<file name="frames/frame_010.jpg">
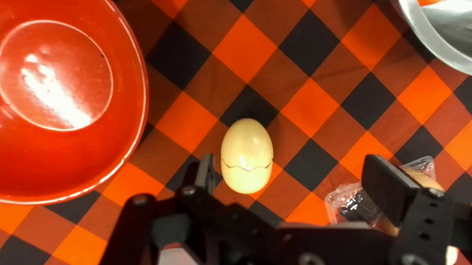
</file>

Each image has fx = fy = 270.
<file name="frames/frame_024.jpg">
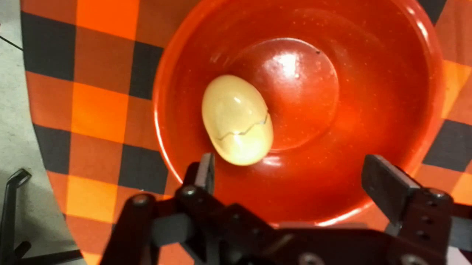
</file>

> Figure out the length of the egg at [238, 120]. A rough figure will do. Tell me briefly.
0.06 metres or so.
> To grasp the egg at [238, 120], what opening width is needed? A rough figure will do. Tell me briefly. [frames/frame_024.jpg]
roughly 0.04 metres
